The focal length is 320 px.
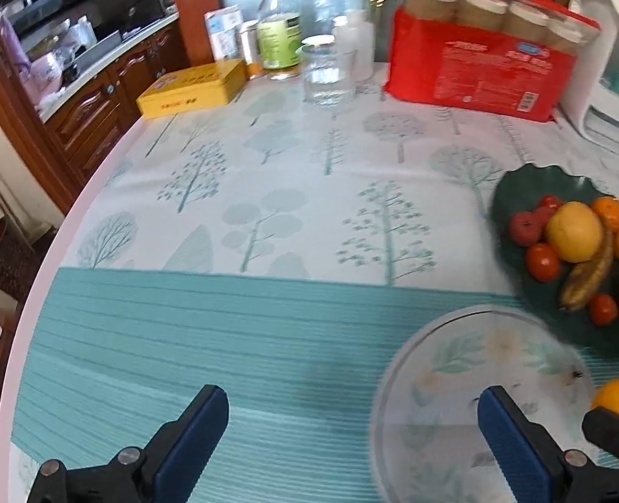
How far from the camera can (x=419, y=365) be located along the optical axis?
0.22 meters

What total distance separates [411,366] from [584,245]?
18.2 centimetres

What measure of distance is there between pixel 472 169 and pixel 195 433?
37.3 cm

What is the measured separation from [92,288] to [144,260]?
75mm

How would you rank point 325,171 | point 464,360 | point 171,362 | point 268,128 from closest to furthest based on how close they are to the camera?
point 464,360, point 171,362, point 325,171, point 268,128

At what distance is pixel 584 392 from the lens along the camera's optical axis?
176 millimetres

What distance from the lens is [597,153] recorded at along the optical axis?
0.36 metres

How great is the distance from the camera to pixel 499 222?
0.847 feet

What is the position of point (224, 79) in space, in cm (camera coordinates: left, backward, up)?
(14.3, -46.0, 28.2)

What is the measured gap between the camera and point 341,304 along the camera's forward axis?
0.833 feet

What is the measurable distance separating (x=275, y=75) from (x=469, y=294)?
1.621 ft

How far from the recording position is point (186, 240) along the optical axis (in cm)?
31.6

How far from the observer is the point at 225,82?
466mm

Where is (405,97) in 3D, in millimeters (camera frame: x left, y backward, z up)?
(-134, -431, 236)

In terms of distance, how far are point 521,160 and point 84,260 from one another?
565 millimetres

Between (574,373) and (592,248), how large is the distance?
0.363ft

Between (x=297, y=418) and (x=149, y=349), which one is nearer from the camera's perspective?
(x=297, y=418)

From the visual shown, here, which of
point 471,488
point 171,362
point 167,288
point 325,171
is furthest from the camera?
point 325,171

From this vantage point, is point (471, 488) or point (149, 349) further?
point (149, 349)

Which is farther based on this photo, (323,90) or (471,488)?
(323,90)

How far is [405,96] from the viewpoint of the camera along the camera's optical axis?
0.43 m

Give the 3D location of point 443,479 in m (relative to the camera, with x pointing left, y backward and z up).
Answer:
(-0.088, -0.164, -0.153)

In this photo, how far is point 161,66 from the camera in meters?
1.50
